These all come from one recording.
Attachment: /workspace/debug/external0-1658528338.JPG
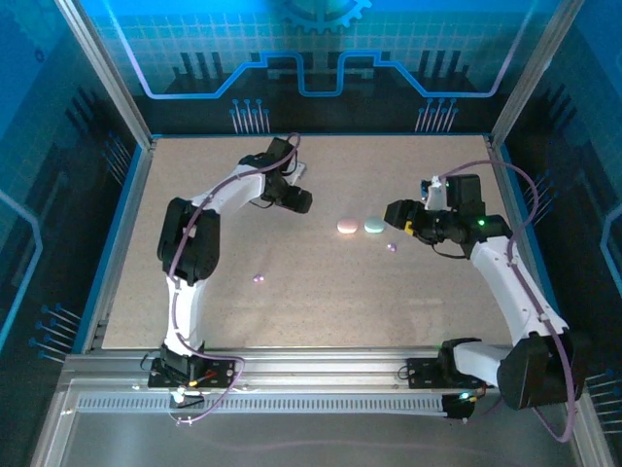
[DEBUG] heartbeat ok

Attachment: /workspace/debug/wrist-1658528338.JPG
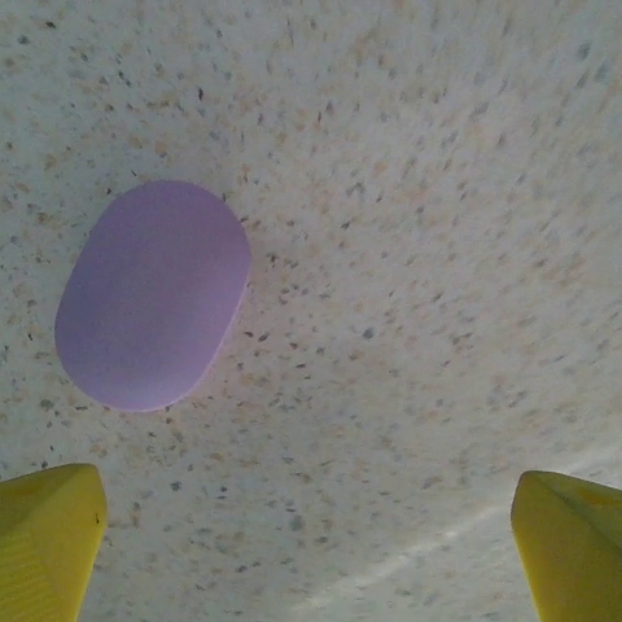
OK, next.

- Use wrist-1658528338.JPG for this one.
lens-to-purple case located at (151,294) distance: 0.123 m.
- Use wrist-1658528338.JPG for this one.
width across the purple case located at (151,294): 0.039 m.
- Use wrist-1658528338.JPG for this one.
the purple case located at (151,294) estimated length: 0.059 m.
